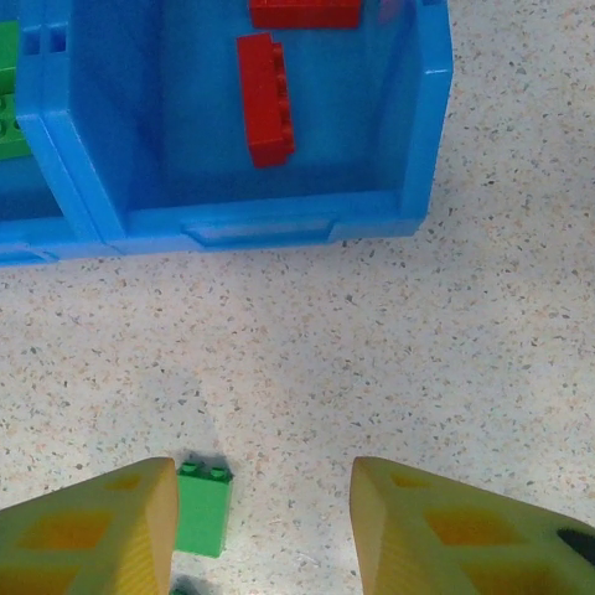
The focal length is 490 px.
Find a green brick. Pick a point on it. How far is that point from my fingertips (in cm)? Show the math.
Where the fingertips would meet: pixel (263, 482), depth ≈ 9.3 cm
Green brick: pixel (202, 508), depth ≈ 25.0 cm
Forward = object depth − fingertip depth = 25.0 − 9.3 = 15.7 cm
Right of the fingertips ≈ -2.9 cm
Down from the fingertips ≈ 7.2 cm
Straight-line distance = √(forward² + right² + down²) = √(15.7² + (-2.9)² + 7.2²) = 17.5 cm
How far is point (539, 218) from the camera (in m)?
0.26
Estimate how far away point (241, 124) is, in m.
0.29
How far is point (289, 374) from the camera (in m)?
0.27
